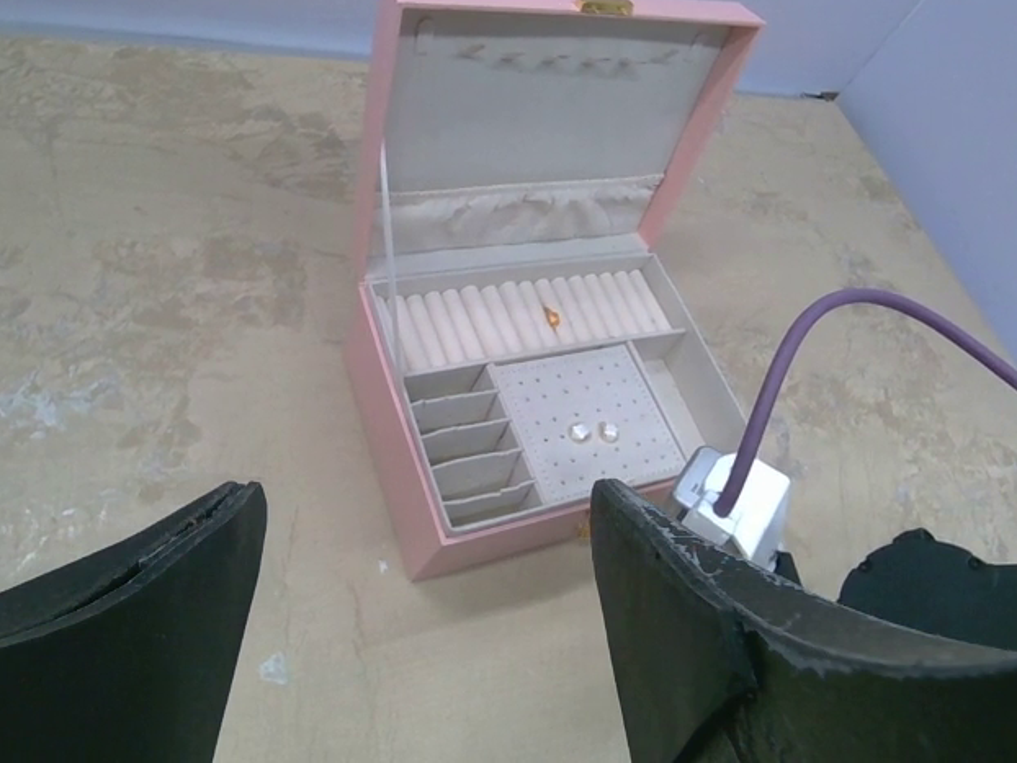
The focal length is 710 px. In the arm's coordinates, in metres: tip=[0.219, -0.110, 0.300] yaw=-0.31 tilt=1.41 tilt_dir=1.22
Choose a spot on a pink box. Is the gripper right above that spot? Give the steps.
Pink box: at (540, 383)
Spot straight below the gripper: (303, 697)
Error right in the picture ≈ 0.118 m
Error up in the picture ≈ 0.178 m
Picture right, in the arm's axes = (cos(yaw), sin(yaw)) = (cos(-0.31), sin(-0.31)) = (0.952, -0.305)
Picture up, in the arm's axes = (-sin(yaw), cos(yaw)) = (0.305, 0.952)
Move = error right × picture right + error up × picture up = 0.118 × (0.952, -0.305) + 0.178 × (0.305, 0.952) = (0.167, 0.133) m
Goal = tip + move = (0.219, -0.110) + (0.167, 0.133) = (0.386, 0.023) m
Length of the move = √(0.167² + 0.133²) = 0.213 m
Lined up (within 0.02 m)? 0.213 ≥ 0.02, so no
